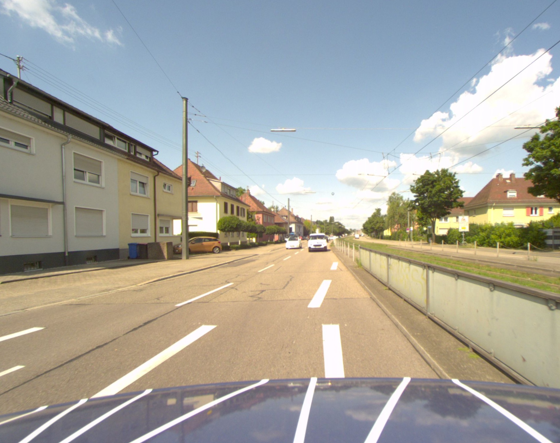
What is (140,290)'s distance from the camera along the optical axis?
32.7ft

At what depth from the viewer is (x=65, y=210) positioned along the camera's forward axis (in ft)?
50.9

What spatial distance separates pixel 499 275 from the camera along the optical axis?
35.0 feet

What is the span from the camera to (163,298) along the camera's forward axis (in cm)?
892

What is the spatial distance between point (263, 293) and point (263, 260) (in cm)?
1111

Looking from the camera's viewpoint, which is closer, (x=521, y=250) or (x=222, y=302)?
(x=222, y=302)

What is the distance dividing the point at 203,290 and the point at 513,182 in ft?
174

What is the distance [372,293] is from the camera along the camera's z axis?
24.0 ft

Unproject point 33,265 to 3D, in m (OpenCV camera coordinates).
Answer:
(-10.97, 2.07, 13.93)

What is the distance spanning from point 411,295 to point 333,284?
4.85m

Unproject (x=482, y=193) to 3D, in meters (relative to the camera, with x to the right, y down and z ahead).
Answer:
(35.35, -4.94, 44.16)

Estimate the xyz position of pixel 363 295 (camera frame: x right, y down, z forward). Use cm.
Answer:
(235, 204, 723)

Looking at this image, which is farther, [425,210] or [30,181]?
[425,210]

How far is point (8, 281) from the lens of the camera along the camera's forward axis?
1152 cm

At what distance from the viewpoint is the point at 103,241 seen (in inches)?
701

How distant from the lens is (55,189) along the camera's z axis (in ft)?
49.5

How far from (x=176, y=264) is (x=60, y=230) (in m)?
5.57

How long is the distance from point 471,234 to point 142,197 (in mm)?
38320

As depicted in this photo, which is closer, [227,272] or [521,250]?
[227,272]

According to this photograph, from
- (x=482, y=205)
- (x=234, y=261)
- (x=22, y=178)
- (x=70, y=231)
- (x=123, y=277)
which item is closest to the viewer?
(x=123, y=277)

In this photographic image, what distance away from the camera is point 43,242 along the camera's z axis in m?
14.3

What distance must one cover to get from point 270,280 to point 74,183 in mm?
12632

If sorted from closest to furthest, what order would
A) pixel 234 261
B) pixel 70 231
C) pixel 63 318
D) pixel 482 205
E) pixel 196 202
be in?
pixel 63 318
pixel 70 231
pixel 234 261
pixel 196 202
pixel 482 205
